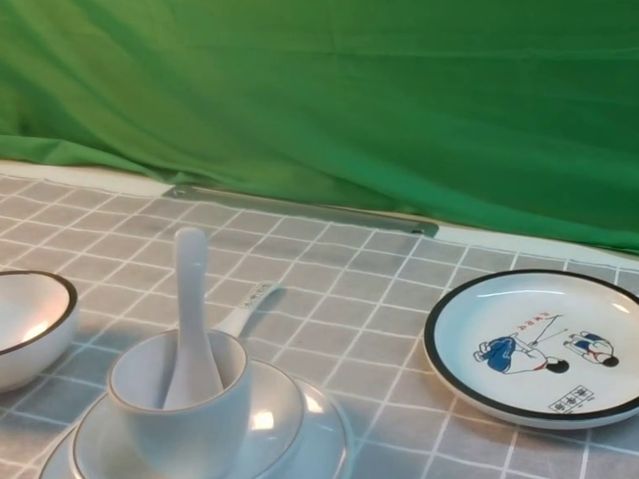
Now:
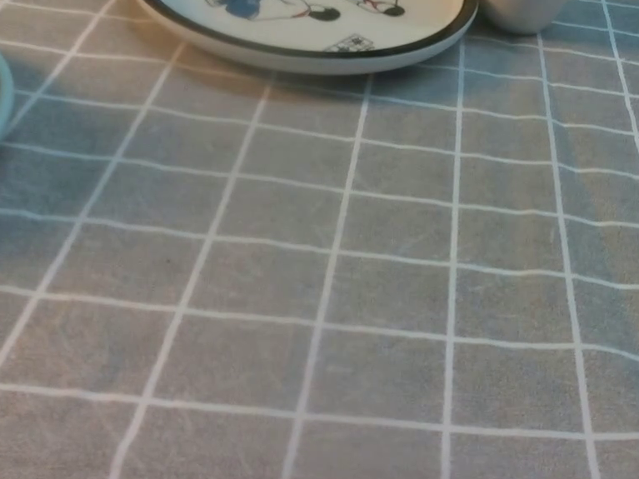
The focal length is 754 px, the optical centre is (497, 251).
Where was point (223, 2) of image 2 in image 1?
[486, 357]
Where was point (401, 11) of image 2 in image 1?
[616, 361]
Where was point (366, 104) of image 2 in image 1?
[587, 451]
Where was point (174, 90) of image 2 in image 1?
[451, 437]
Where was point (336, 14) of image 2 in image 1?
[566, 366]
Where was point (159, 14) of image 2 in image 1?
[446, 380]
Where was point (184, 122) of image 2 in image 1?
[457, 466]
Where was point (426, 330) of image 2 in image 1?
out of view
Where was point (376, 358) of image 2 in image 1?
out of view
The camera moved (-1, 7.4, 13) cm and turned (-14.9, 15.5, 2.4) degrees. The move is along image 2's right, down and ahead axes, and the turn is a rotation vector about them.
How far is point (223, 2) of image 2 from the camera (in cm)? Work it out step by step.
Same point in image 1: (486, 357)
Lens distortion: small
Without the rotation = (486, 357) rotated by (14.9, -15.5, -2.4) degrees = (276, 164)
Shift in y = 164 - 2 = 162 px
Pixels from centre = 164 - 251 = -87 px
Depth = (focal length × move down - pixels from centre × move ahead) / shift = (754 × 7.4 - (-87) × 13) / 162 = (5579.6 - (-1131)) / 162 = 6710.6 / 162 = 41.4 cm
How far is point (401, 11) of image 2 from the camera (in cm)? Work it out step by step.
Same point in image 1: (616, 361)
Lens distortion: small
Without the rotation = (616, 361) rotated by (14.9, -15.5, -2.4) degrees = (410, 162)
Shift in y = 162 - 11 = 151 px
Pixels from centre = 162 - 251 = -89 px
Depth = (focal length × move down - pixels from centre × move ahead) / shift = (754 × 7.4 - (-89) × 13) / 151 = (5579.6 - (-1157)) / 151 = 6736.6 / 151 = 44.6 cm
